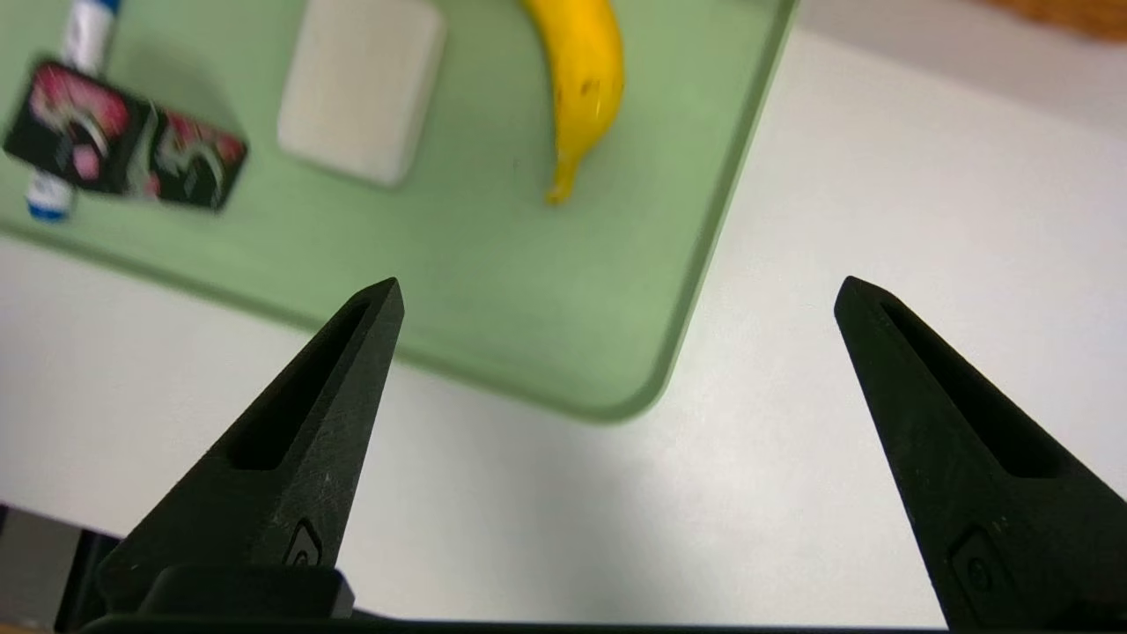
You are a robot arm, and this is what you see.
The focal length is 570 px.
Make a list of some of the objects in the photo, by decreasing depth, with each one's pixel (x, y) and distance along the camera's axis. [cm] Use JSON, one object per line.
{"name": "green tray", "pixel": [582, 308], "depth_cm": 29.9}
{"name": "blue and white marker", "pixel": [90, 26], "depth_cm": 27.0}
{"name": "white plastic box", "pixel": [361, 80], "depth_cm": 26.2}
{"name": "yellow banana", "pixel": [582, 40], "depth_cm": 25.6}

